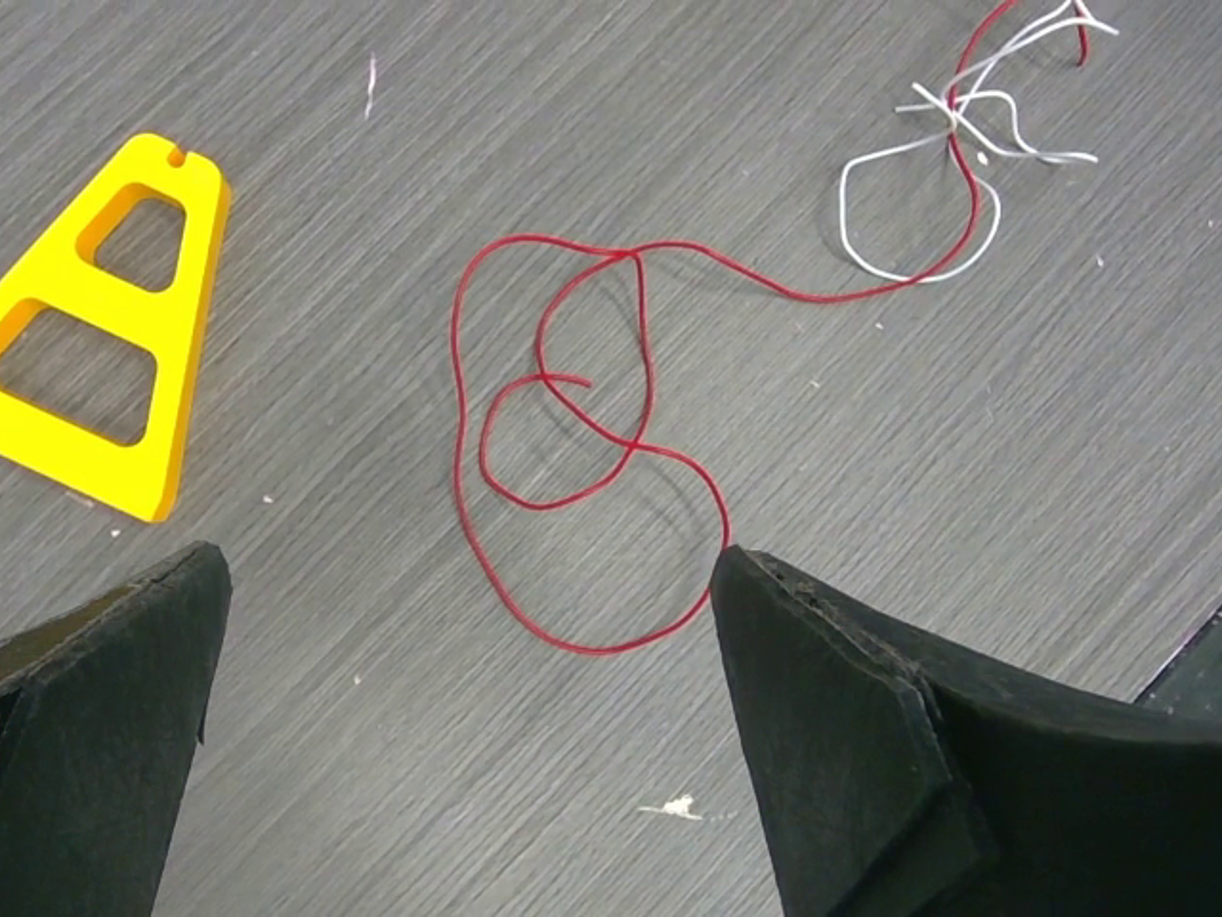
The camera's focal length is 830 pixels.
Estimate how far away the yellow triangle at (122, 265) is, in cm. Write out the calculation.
True span ≈ 12.2 cm
Edges: (29, 467), (177, 148)
Span in pixels = √((177 - 29)² + (467 - 148)²) = 352 px
Depth = focal length · true span / span in pixels = 830 · 12.2 / 352 = 28.8 cm
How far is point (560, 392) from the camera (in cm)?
30.8
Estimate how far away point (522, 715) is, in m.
0.302
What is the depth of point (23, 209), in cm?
30.0
